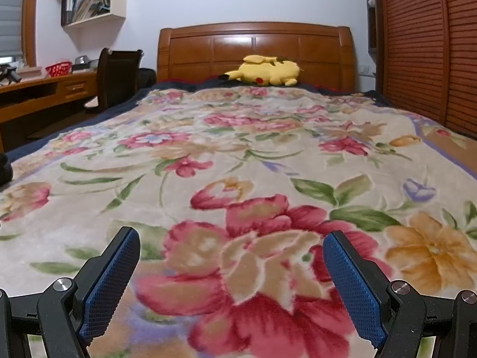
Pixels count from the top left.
how long is the thing, the yellow plush toy @ (265, 71)
Round it. Reply in plain English. From one end to the other, the yellow plush toy @ (265, 71) is roughly 0.4 meters.
Between the yellow plush toy @ (265, 71) and the wooden headboard @ (195, 53), which is nearer the lens? Reply in plain English. Measured from the camera, the closer of the wooden headboard @ (195, 53) and the yellow plush toy @ (265, 71) is the yellow plush toy.
How much distance separates the camera from the floral bedspread @ (232, 333)? Round it. Reply in plain English. The scene depth at the floral bedspread @ (232, 333) is 0.2 meters.
